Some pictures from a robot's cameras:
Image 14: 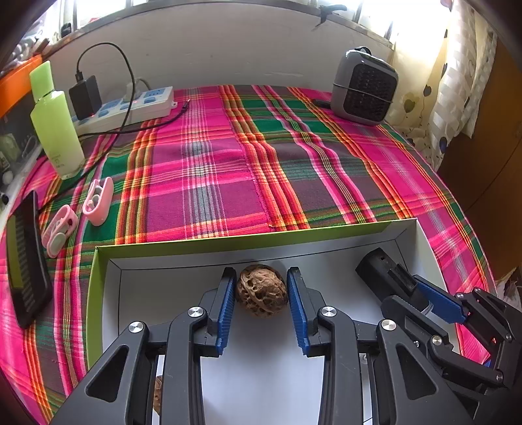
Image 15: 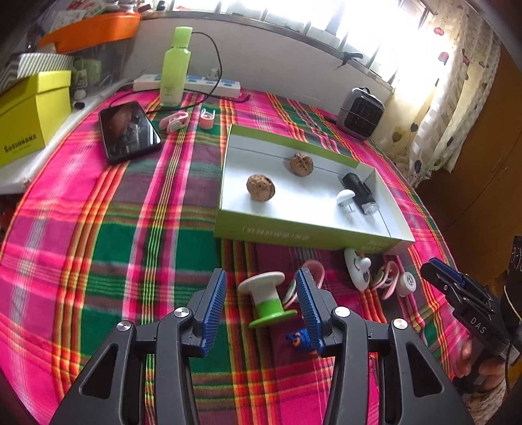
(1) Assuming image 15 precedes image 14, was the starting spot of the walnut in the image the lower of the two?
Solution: no
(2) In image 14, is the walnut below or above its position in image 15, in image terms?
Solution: below
